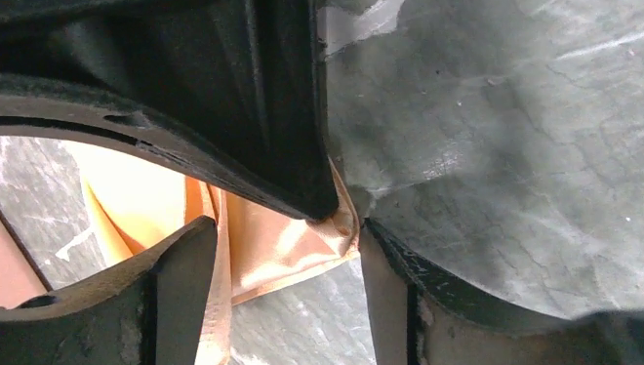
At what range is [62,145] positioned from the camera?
0.255m

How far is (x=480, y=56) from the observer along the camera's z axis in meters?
0.114

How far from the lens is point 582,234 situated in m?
0.117

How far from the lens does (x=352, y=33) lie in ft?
0.430

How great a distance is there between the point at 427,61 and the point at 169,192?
0.136 meters

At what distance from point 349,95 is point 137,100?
7.4 cm

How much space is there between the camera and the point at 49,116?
8.2cm

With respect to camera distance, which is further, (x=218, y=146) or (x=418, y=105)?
(x=418, y=105)

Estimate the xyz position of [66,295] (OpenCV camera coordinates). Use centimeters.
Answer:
(-4.9, 2.1, 7.8)

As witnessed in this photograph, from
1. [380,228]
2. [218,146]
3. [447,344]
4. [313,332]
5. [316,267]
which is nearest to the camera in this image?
[447,344]

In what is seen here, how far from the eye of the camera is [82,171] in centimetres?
22.7

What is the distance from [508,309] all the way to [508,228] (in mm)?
60

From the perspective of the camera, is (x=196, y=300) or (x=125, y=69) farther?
(x=196, y=300)

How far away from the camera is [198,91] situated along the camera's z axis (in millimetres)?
100

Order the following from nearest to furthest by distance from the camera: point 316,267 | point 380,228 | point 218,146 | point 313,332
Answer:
point 218,146
point 380,228
point 316,267
point 313,332

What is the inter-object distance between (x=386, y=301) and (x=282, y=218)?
2.76 inches

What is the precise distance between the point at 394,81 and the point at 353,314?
3.76 inches

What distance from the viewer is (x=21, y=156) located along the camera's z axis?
29.4 centimetres

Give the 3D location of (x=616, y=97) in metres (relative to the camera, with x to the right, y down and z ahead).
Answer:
(0.070, -0.020, 0.102)

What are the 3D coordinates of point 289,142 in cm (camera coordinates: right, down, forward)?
(-1.0, -1.2, 12.6)

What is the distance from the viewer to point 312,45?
0.123 m
